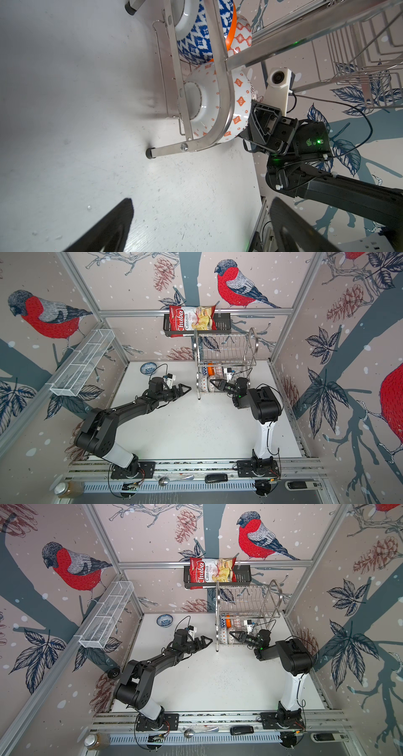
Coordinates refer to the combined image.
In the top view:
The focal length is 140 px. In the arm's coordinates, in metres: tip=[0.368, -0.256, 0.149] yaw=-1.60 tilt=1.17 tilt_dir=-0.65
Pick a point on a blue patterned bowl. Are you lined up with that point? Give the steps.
Blue patterned bowl: pixel (200, 36)
Spot straight below the gripper: (105, 196)
Offset right in the picture ≈ 0.028 m
Offset up in the picture ≈ 0.185 m
Picture right, in the arm's axes = (cos(yaw), sin(yaw)) = (cos(-1.60), sin(-1.60)) = (-0.029, -1.000)
Picture up, in the arm's axes = (-sin(yaw), cos(yaw)) = (1.000, -0.029)
Move = offset right · picture right + offset up · picture up = 0.028 · (-0.029, -1.000) + 0.185 · (1.000, -0.029) = (0.184, -0.033) m
New position = tip + move = (0.368, -0.256) + (0.184, -0.033) = (0.552, -0.289) m
Length of the move = √(0.184² + (-0.033)²) = 0.187 m
Lined up (within 0.02 m)? 0.187 ≥ 0.02, so no
